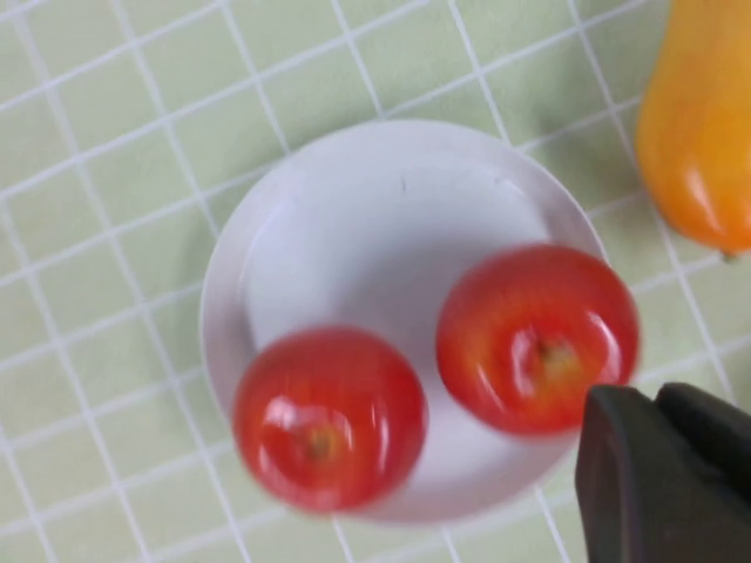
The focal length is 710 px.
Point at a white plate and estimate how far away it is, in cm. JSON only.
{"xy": [377, 223], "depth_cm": 33.8}
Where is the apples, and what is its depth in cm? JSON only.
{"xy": [330, 415], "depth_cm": 26.9}
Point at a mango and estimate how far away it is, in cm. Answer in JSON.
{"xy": [699, 129], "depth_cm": 26.7}
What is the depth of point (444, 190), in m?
0.332
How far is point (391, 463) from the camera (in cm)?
27.6
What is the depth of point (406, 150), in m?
0.324
